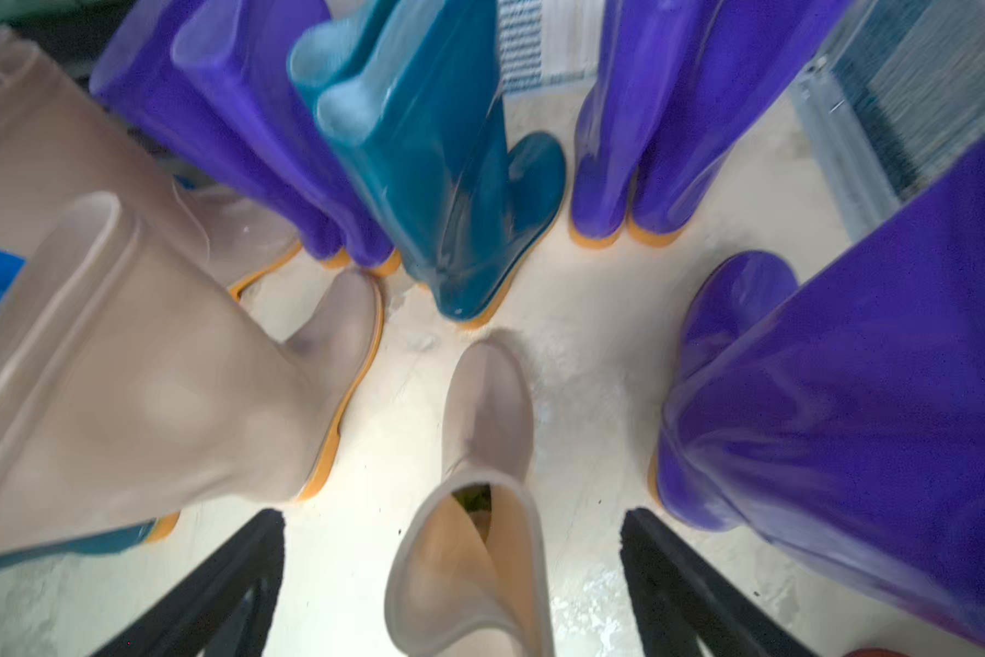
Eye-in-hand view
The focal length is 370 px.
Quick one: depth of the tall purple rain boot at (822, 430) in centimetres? 14.8 cm
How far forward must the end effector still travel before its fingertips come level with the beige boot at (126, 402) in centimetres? 10.0 cm
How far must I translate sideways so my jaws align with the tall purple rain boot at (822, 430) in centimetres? right by 14.8 cm
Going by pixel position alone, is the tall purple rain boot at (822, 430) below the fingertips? no
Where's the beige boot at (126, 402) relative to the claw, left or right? left
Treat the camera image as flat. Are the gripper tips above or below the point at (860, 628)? above
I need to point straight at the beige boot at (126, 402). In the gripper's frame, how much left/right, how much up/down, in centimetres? left by 18.2 cm and down by 3.9 cm
